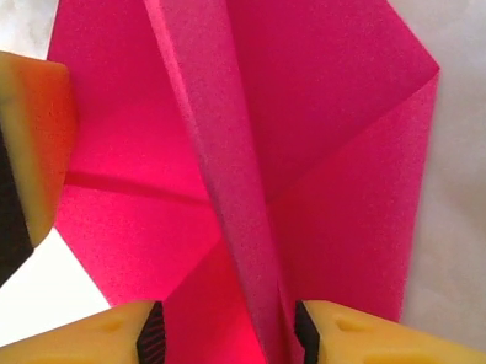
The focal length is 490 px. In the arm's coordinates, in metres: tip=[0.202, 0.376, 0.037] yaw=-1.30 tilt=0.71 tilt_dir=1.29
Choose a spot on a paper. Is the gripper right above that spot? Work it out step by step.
Paper: at (255, 91)
Going straight down, the gripper lands at: (262, 301)
Gap right in the image ≈ -0.005 m
Gap up in the image ≈ 0.044 m
Image right, in the arm's axes = (cos(yaw), sin(yaw)) = (cos(-1.30), sin(-1.30)) = (0.267, -0.964)
Image up, in the arm's axes = (-sin(yaw), cos(yaw)) = (0.964, 0.267)
Move = gap right × image right + gap up × image up = -0.005 × (0.267, -0.964) + 0.044 × (0.964, 0.267) = (0.041, 0.017) m
Goal = tip + move = (0.202, 0.376) + (0.041, 0.017) = (0.243, 0.393) m
Length of the move = √(0.041² + 0.017²) = 0.044 m
Lined up (within 0.02 m)? 0.044 ≥ 0.02, so no
